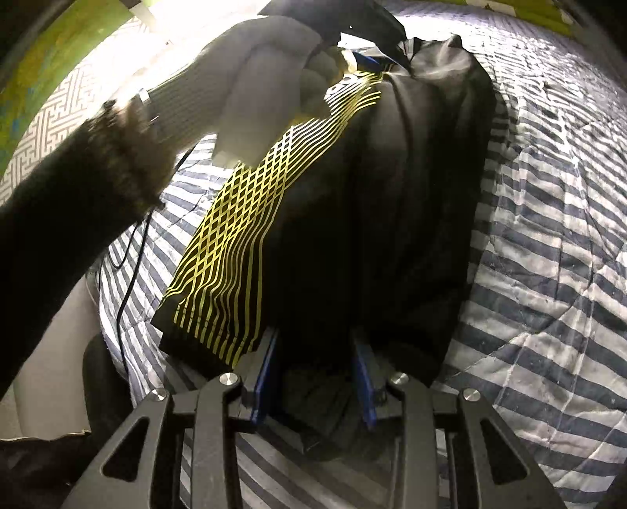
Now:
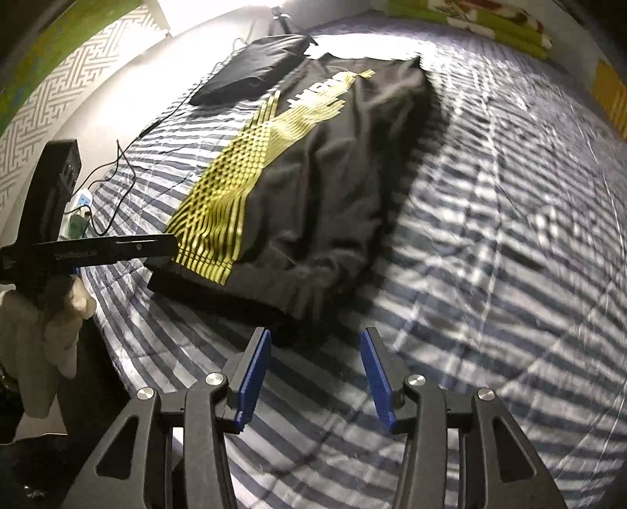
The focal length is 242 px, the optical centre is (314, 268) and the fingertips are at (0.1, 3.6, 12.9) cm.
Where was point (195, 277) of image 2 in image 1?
[206, 351]
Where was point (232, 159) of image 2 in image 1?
[247, 180]
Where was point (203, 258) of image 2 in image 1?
[213, 327]
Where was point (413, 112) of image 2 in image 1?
[476, 106]
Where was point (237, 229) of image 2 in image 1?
[256, 289]
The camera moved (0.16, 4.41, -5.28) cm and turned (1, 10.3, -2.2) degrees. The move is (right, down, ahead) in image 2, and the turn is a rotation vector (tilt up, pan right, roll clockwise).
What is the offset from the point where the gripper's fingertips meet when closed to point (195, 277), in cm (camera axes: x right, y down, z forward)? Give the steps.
Match in image 1: (206, 351)
Lens distortion: too large to triangulate
Depth: about 16.3 cm
Right of the camera: about -8.7 cm
Down from the camera: about 0.7 cm
From the fingertips = (right, down, depth) - fingertips = (-8.7, 0.7, 16.3) - (0.1, 3.6, 12.9) = (-8.8, -2.9, 3.4) cm
If I closed now, would that point be between the fingertips? no
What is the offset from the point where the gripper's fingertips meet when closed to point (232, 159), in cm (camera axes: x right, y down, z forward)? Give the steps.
Match in image 1: (247, 180)
Lens distortion: too large to triangulate
Depth: about 22.4 cm
Right of the camera: about -8.5 cm
Down from the camera: about -11.4 cm
From the fingertips = (right, down, depth) - fingertips = (-8.5, -11.4, 22.4) - (0.1, 3.6, 12.9) = (-8.6, -15.0, 9.5) cm
If I closed now, would that point be between the fingertips? no
